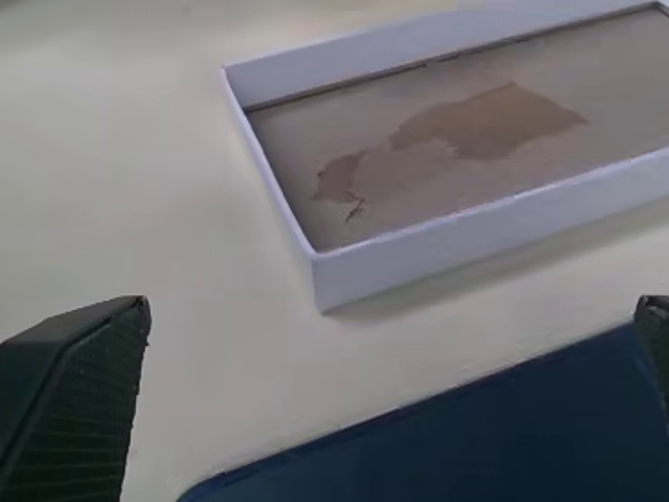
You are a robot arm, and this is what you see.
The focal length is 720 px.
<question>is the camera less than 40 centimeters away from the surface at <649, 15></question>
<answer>yes</answer>
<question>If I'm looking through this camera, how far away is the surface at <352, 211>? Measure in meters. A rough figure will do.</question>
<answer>around 0.21 meters</answer>
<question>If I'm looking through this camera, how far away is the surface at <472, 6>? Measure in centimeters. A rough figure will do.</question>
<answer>around 25 centimeters</answer>
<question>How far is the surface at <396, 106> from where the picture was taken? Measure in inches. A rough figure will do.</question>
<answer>around 9 inches</answer>
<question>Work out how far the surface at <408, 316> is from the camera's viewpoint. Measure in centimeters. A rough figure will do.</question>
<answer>around 18 centimeters</answer>
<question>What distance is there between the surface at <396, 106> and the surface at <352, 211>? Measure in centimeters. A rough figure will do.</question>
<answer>around 5 centimeters</answer>
